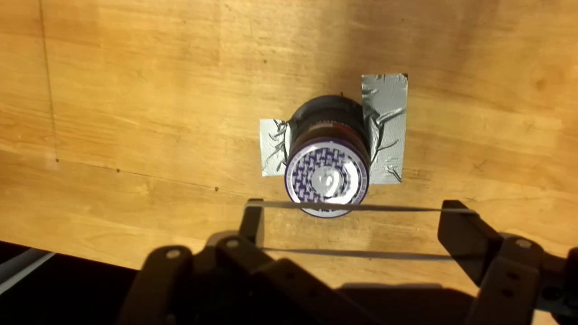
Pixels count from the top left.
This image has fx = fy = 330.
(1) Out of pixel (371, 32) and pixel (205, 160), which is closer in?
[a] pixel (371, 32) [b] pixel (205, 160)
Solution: a
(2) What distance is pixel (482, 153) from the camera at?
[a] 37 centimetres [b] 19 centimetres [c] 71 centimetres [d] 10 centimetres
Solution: a
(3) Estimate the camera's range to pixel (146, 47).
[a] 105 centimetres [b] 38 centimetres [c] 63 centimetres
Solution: b
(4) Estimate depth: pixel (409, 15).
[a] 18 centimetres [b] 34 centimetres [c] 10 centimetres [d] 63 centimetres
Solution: b
